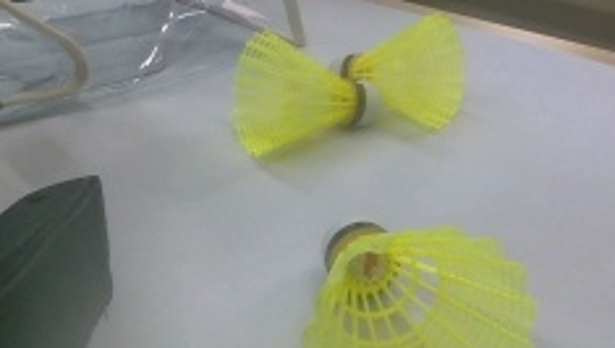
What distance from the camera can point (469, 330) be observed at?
177 millimetres

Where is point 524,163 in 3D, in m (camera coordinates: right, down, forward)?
(0.113, -0.006, 0.293)

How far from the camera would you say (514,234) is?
24.1cm

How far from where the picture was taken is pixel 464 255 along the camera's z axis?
160mm

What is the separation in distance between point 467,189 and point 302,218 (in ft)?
0.267

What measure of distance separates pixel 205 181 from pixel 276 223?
1.95 inches

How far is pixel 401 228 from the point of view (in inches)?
9.63

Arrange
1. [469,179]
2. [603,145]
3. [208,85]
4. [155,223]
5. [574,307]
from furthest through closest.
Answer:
[208,85]
[603,145]
[469,179]
[155,223]
[574,307]

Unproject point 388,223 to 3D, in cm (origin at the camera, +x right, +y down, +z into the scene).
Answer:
(3.5, 2.1, 24.7)

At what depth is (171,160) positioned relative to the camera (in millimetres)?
294

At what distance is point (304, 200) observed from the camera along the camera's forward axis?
0.262 meters

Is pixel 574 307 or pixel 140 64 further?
pixel 140 64

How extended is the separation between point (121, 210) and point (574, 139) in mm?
241

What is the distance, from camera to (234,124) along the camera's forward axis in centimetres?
32.8

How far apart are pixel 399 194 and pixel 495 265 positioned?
0.111m

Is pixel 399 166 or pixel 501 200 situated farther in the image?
pixel 399 166

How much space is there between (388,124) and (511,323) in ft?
0.587

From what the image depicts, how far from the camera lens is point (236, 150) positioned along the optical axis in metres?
0.303

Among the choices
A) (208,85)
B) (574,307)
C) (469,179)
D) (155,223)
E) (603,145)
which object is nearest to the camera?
(574,307)

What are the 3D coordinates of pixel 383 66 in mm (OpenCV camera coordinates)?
(45, -64, 337)

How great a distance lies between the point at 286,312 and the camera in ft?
0.661

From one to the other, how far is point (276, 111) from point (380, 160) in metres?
0.060
